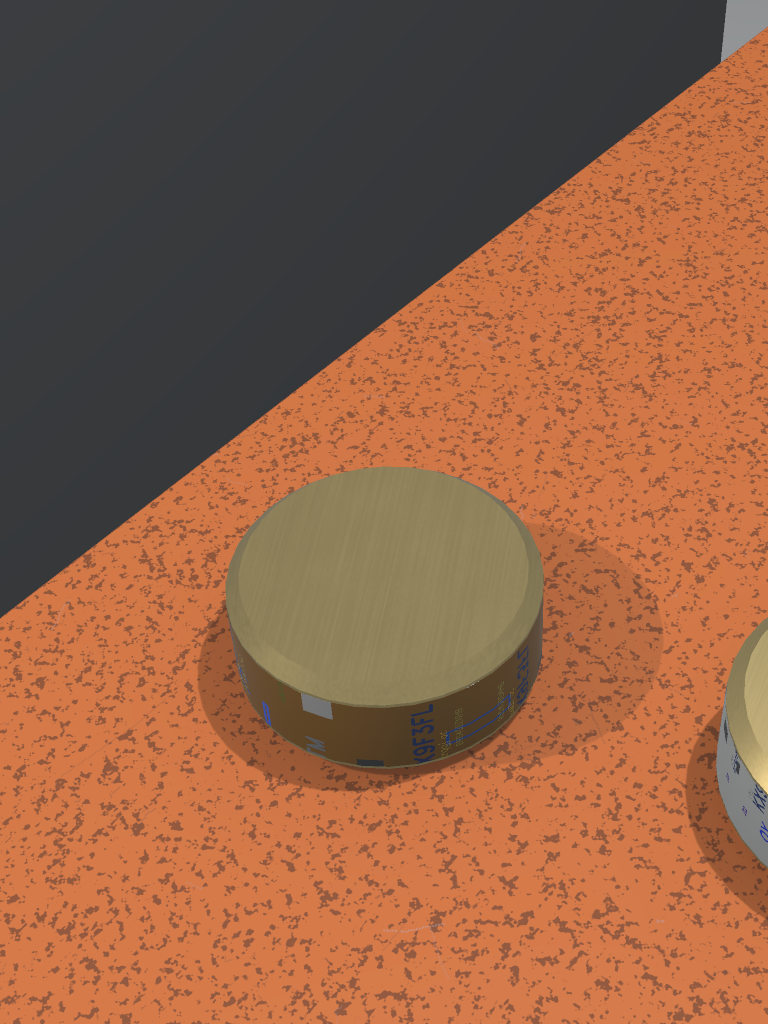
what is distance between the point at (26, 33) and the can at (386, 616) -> 413 mm.
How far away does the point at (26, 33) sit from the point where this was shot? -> 731 mm.
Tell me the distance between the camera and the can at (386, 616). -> 431 mm.
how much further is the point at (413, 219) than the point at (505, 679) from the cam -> 597 mm.
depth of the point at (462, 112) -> 1015 mm.
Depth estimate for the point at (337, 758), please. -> 436 mm.
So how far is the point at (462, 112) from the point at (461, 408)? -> 523 mm.
